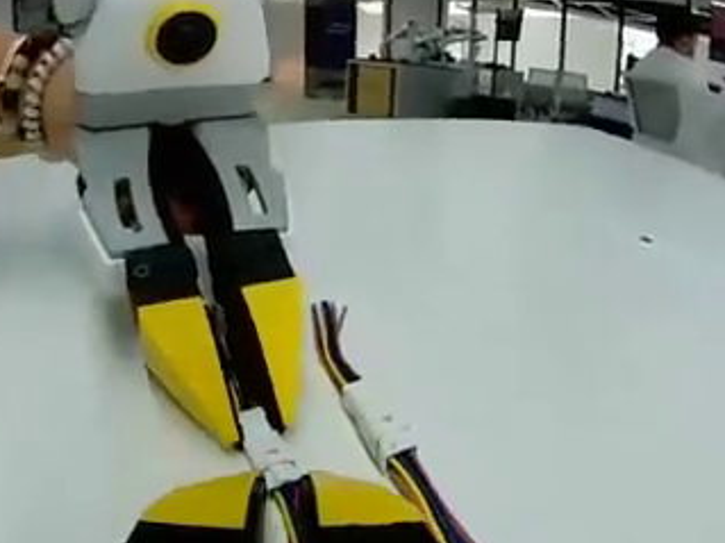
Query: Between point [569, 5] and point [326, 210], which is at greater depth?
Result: point [569, 5]
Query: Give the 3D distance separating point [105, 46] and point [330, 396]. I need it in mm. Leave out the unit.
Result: 148
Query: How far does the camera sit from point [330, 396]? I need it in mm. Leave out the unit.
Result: 163
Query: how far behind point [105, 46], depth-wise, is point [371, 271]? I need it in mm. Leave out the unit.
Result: 115
